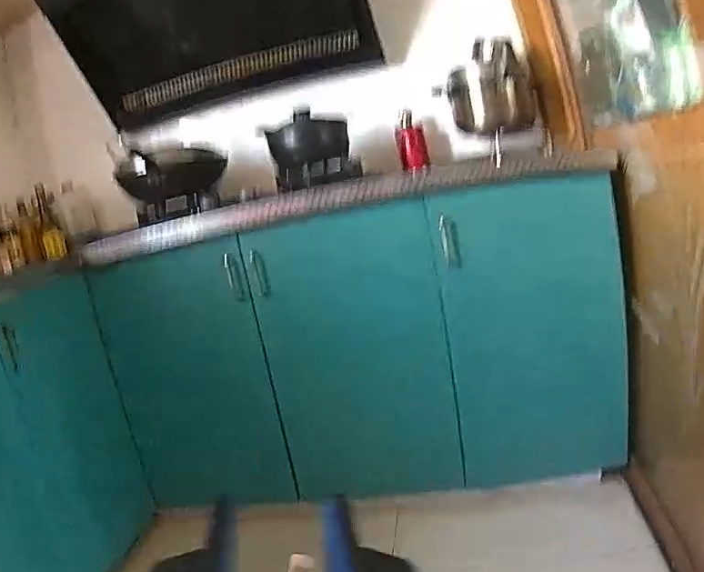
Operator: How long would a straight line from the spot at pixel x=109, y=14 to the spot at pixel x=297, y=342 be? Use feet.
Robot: 3.6 feet
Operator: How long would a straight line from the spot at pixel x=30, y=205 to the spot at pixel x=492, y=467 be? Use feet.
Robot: 5.5 feet
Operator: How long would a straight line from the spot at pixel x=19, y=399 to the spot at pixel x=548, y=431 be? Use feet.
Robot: 3.9 feet
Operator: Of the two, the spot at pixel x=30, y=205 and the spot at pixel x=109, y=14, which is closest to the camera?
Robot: The spot at pixel x=109, y=14
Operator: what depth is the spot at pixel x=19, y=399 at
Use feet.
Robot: 3.2 feet
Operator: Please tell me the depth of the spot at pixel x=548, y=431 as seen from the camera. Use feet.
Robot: 4.1 feet
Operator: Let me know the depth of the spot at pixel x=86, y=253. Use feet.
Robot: 4.2 feet
